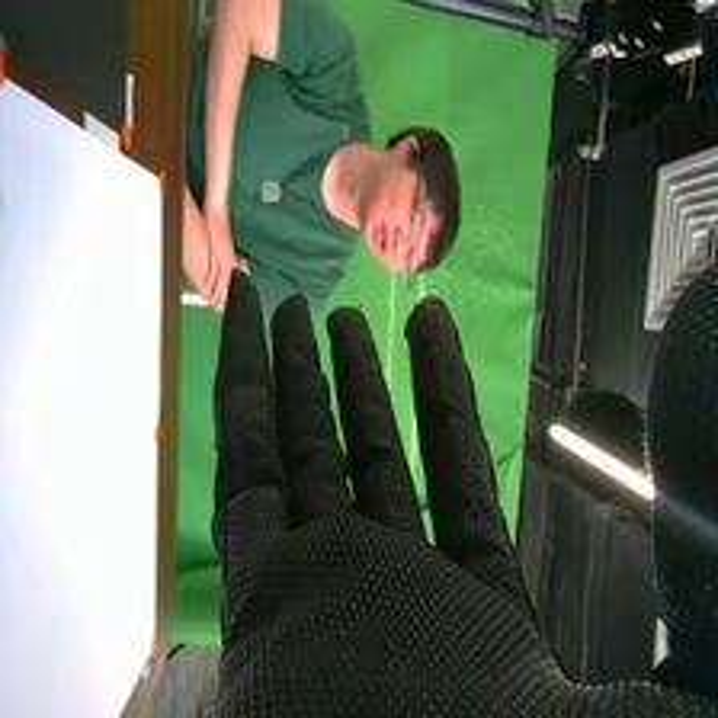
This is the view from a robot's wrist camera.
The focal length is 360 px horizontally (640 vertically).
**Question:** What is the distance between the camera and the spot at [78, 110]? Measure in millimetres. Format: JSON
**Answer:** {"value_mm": 251}

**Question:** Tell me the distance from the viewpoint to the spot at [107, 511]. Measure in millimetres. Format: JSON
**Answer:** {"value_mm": 301}

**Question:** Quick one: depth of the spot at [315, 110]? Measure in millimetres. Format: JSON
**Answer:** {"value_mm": 823}

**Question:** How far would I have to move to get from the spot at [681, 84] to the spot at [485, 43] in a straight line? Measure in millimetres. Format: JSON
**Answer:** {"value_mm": 1392}

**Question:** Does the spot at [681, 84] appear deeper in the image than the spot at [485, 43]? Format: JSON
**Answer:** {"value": true}

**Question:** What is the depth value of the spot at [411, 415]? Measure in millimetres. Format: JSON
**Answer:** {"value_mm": 1385}

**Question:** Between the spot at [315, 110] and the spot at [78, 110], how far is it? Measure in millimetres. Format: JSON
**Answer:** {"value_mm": 619}

